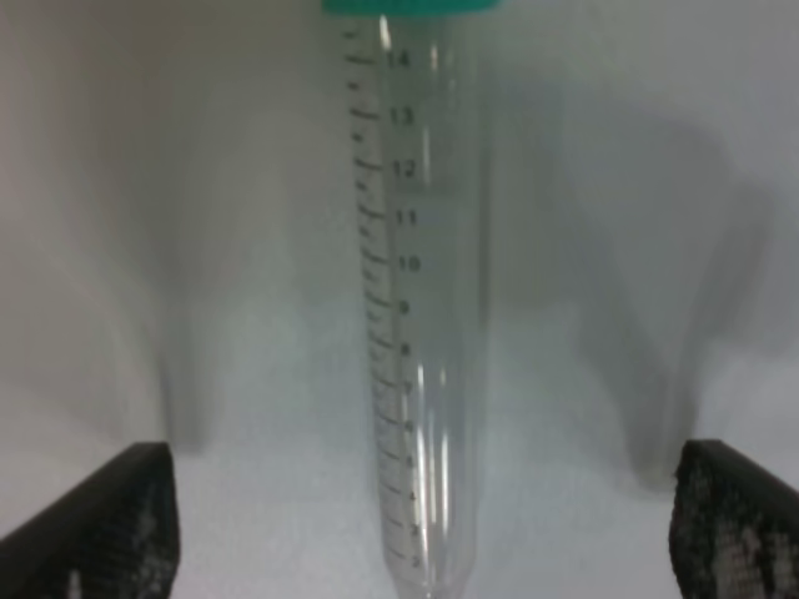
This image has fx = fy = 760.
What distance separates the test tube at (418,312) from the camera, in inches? approximately 4.7 inches
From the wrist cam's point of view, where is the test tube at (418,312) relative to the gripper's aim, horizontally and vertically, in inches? right: 0.0 inches; up: 1.0 inches
